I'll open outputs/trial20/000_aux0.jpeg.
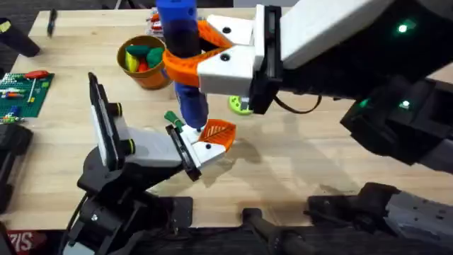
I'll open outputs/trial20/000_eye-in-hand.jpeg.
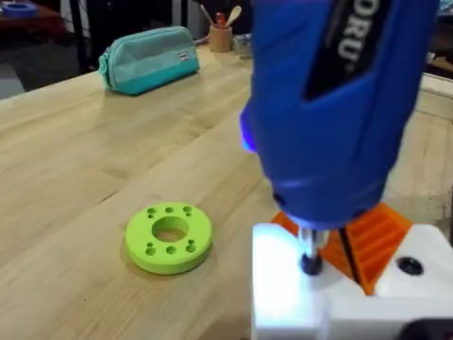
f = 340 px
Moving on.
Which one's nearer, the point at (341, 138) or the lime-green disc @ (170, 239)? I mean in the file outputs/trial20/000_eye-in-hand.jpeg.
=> the point at (341, 138)
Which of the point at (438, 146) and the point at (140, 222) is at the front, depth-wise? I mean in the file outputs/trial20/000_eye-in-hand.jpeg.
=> the point at (140, 222)
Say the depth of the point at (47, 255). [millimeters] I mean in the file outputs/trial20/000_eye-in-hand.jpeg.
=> 338 millimeters
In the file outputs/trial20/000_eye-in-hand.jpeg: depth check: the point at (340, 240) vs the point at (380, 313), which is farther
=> the point at (340, 240)
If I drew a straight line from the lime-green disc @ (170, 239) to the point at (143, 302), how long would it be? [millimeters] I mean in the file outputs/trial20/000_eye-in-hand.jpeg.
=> 73 millimeters
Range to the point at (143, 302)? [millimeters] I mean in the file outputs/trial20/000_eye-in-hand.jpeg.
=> 307 millimeters
